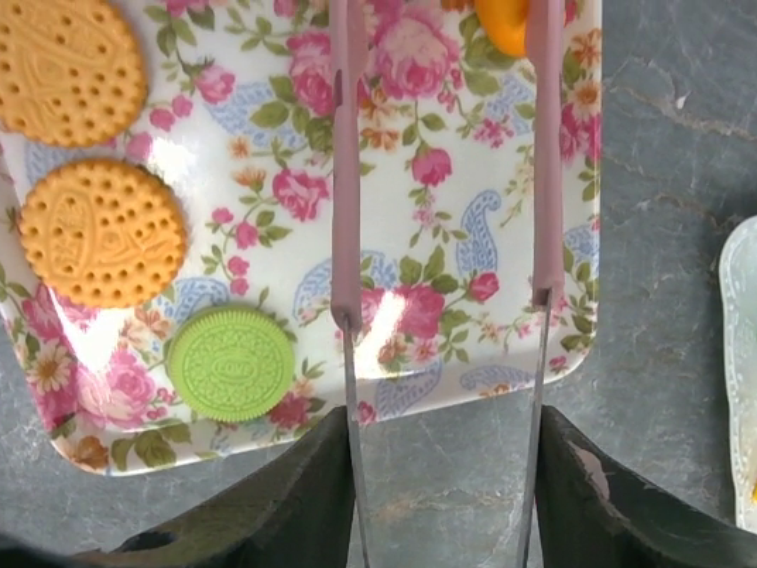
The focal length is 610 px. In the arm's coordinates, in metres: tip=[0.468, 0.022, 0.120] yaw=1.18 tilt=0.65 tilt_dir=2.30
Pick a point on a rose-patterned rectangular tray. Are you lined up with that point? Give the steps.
Rose-patterned rectangular tray: pixel (228, 134)
Spot straight below the gripper: (363, 315)
Gap right in the image ≈ -0.043 m
Gap up in the image ≈ 0.068 m
Image right, in the arm's axes = (cos(yaw), sin(yaw)) = (cos(1.18), sin(1.18)) = (0.381, 0.925)
Image up, in the arm's axes = (-sin(yaw), cos(yaw)) = (-0.925, 0.381)
Move = gap right × image right + gap up × image up = -0.043 × (0.381, 0.925) + 0.068 × (-0.925, 0.381) = (-0.079, -0.014) m
Target = tip + move = (0.468, 0.022) + (-0.079, -0.014) = (0.389, 0.008) m
Length of the move = √((-0.079)² + (-0.014)²) = 0.080 m
Lined up (within 0.02 m)? 0.080 ≥ 0.02, so no
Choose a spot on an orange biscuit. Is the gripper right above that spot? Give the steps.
Orange biscuit: pixel (48, 55)
Spot straight below the gripper: (363, 315)
Gap right in the image ≈ -0.089 m
Gap up in the image ≈ 0.089 m
Image right, in the arm's axes = (cos(yaw), sin(yaw)) = (cos(1.18), sin(1.18)) = (0.381, 0.925)
Image up, in the arm's axes = (-sin(yaw), cos(yaw)) = (-0.925, 0.381)
Move = gap right × image right + gap up × image up = -0.089 × (0.381, 0.925) + 0.089 × (-0.925, 0.381) = (-0.116, -0.048) m
Target = tip + move = (0.468, 0.022) + (-0.116, -0.048) = (0.352, -0.026) m
Length of the move = √((-0.116)² + (-0.048)²) = 0.126 m
Lined up (within 0.02 m)? 0.126 ≥ 0.02, so no
